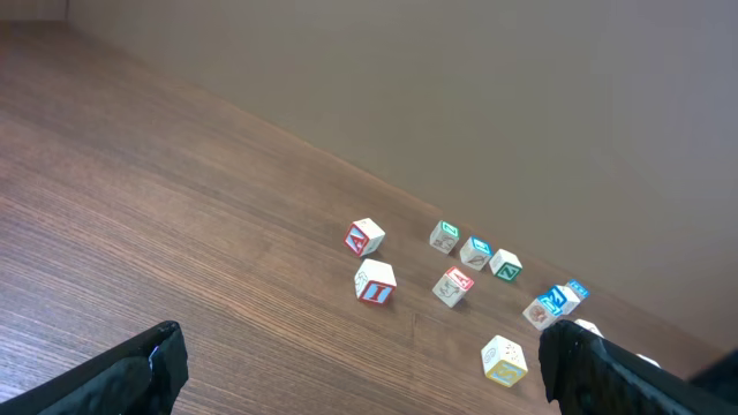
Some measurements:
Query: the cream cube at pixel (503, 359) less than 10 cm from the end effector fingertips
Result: no
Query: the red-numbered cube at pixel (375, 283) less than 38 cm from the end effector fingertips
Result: yes
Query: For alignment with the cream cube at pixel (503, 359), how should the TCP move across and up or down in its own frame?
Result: right: 12.3 cm; down: 20.4 cm
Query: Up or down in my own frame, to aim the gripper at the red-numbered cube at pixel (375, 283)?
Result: down
